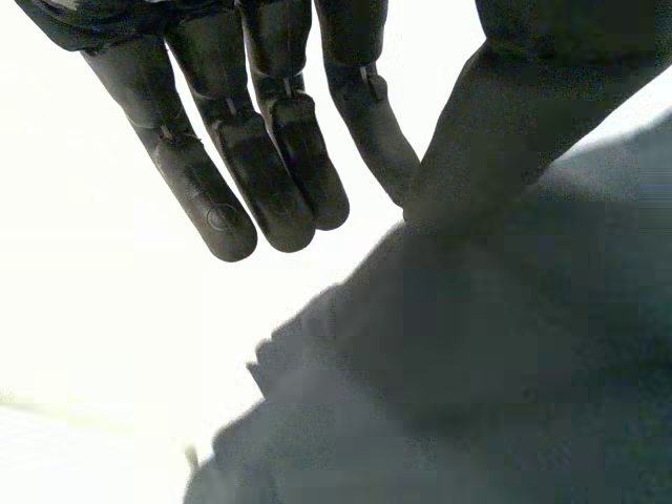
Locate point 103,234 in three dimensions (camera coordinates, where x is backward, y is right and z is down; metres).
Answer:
(-0.460, -0.262, -0.023)

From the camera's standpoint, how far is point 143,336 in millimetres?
504

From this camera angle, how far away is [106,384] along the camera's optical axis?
1.647 feet

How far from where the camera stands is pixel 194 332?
53.2cm

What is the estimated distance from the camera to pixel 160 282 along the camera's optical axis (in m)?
0.496

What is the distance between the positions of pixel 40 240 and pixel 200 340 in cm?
21.3

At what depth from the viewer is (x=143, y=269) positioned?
0.485 metres

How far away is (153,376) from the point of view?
0.527 metres

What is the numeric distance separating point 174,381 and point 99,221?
0.228m

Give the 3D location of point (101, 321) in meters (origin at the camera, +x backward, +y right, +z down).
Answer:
(-0.479, -0.276, 0.078)

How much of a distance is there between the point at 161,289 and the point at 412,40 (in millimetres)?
414

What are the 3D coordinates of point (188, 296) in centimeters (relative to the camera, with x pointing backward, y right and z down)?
(-51.6, -18.6, 5.2)

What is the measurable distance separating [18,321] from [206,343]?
0.205m

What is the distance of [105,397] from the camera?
506 mm

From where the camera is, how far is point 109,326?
0.484m

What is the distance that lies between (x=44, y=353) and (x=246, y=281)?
23.9cm

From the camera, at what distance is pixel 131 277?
0.481 meters

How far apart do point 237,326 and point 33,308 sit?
0.753 feet
